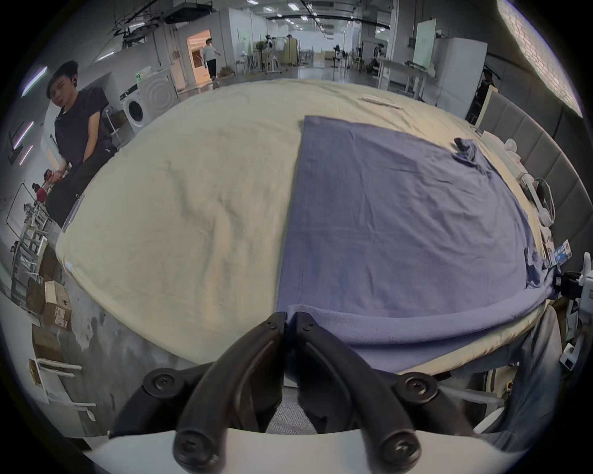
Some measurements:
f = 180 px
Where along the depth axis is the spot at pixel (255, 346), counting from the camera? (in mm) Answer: 68 millimeters
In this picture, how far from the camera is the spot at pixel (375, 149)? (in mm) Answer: 271 millimeters
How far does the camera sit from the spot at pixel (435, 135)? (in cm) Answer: 35.6 centimeters
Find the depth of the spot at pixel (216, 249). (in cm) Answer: 17.4 centimeters
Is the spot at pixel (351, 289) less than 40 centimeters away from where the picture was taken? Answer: yes
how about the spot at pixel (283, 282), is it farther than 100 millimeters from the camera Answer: yes
